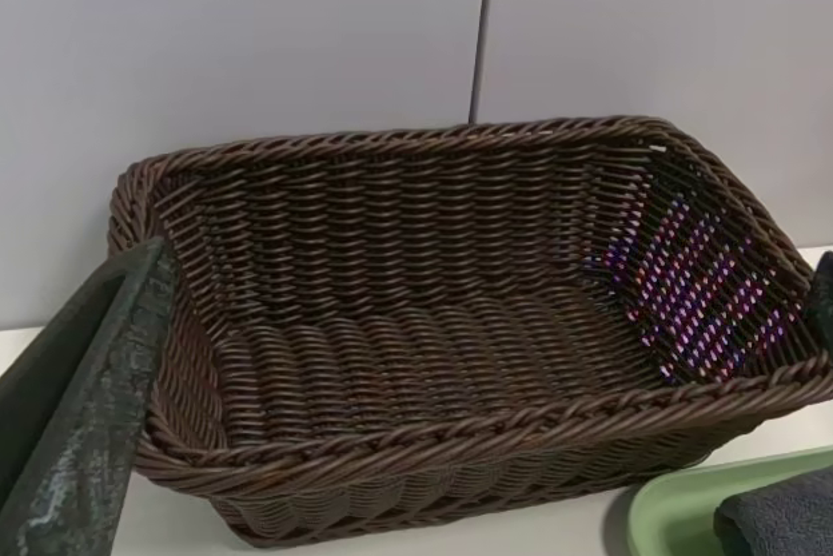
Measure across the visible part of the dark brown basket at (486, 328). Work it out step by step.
True span ~ 18.8 cm
Edges: (450, 128), (497, 509)
Span in the image = sqrt((497 - 450)**2 + (509 - 128)**2) = 384 px
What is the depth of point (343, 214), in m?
0.444
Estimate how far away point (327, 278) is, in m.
0.461
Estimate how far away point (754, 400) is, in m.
0.325
